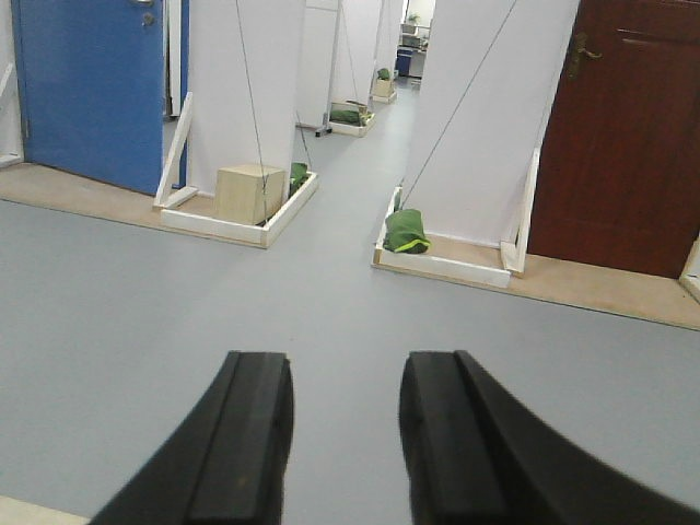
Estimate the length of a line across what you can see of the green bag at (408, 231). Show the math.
Real size ≈ 18.0 cm
Edge pixels: (386, 231), (423, 231)
Size in pixels = 423 - 386 = 37 px
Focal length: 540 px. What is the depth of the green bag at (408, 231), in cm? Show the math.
Depth = focal length · real size / size in pixels = 540 · 18.0 / 37 = 262.7 cm
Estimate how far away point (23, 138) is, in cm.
331.7
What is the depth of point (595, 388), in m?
1.891
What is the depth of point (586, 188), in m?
2.856
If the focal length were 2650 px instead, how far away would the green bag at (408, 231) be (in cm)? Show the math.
Depth = focal length · real size / size in pixels = 2650 · 18.0 / 37 = 1289.2 cm
